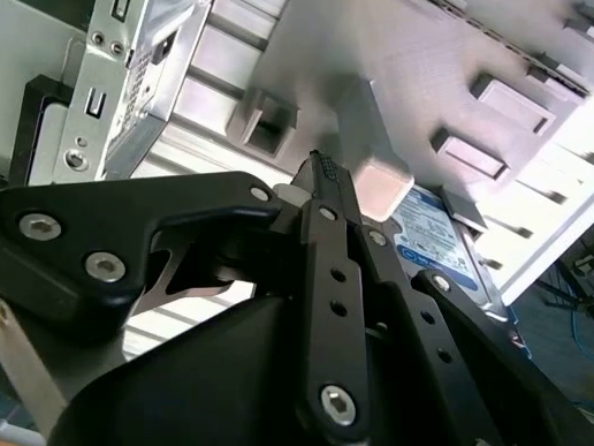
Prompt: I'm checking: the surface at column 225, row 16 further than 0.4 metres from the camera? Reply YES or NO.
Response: NO

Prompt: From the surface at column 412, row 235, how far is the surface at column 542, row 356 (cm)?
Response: 167.0 centimetres

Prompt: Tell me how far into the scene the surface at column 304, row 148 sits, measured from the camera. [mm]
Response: 351 millimetres

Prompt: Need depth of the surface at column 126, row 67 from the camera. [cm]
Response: 15.6 centimetres

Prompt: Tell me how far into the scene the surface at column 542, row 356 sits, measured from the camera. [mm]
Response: 1661 millimetres

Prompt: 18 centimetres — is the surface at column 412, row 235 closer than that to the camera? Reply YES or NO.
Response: NO

